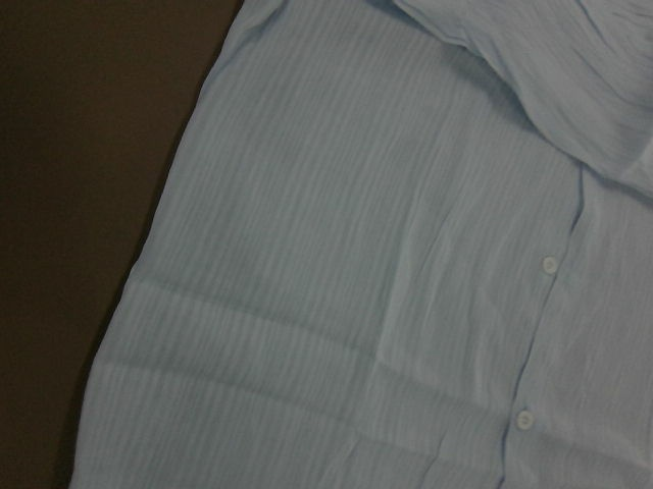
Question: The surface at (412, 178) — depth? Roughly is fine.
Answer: 305 mm

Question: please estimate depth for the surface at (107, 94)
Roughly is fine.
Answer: 248 mm

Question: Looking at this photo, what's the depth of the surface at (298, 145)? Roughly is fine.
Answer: 279 mm

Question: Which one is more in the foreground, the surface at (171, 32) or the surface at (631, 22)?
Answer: the surface at (171, 32)

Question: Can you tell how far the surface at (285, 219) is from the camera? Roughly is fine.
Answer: 274 mm

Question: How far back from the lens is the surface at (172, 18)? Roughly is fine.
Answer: 262 mm

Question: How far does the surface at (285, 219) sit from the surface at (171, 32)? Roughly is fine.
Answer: 120 mm

